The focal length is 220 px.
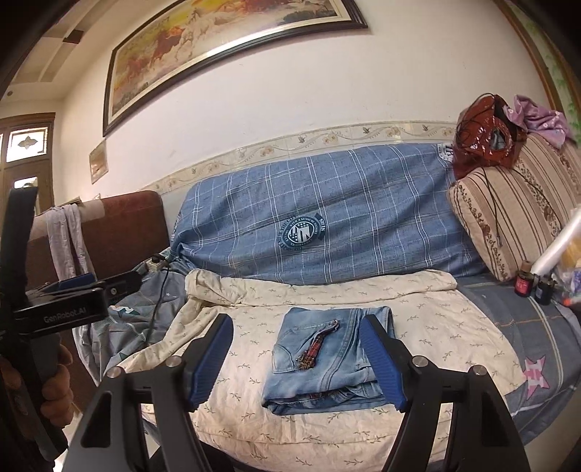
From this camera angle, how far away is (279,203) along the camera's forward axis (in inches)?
29.26

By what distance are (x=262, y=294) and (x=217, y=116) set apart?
0.934 meters

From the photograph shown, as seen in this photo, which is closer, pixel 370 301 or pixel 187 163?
pixel 370 301

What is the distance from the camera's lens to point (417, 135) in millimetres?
808

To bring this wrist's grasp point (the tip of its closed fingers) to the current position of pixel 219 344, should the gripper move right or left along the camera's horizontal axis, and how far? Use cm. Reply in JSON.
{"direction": "left", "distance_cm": 3.5}

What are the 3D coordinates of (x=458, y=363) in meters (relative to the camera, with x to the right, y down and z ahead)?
(0.278, 0.183, 0.272)

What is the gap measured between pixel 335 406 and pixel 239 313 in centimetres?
42.0

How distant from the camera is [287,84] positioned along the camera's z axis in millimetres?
845

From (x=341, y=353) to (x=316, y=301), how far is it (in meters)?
0.271

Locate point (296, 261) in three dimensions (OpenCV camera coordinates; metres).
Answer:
(0.007, 0.018, 0.710)

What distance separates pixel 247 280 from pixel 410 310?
51.4 centimetres

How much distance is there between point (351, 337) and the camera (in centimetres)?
35.7

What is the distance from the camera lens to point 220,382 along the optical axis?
36.6 cm

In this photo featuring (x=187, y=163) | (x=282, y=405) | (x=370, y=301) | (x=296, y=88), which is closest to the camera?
(x=282, y=405)

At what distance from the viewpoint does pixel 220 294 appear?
0.678 m

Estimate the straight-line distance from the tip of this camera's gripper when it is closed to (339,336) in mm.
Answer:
262

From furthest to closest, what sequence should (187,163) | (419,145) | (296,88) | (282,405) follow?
(187,163) → (296,88) → (419,145) → (282,405)

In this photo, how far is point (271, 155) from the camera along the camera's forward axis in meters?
0.970

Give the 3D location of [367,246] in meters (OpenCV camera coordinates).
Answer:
(0.221, -0.030, 0.654)

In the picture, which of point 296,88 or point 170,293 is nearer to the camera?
point 170,293

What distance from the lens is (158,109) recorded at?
973 mm

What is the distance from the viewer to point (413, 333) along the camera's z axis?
37.2cm

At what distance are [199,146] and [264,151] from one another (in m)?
0.378

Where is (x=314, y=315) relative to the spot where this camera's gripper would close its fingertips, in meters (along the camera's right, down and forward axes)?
(0.037, 0.078, 0.292)

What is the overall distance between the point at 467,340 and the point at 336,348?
0.262 metres

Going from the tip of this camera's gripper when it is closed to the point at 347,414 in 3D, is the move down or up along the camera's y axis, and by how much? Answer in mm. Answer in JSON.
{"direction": "down", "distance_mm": 198}

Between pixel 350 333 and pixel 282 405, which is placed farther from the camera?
pixel 350 333
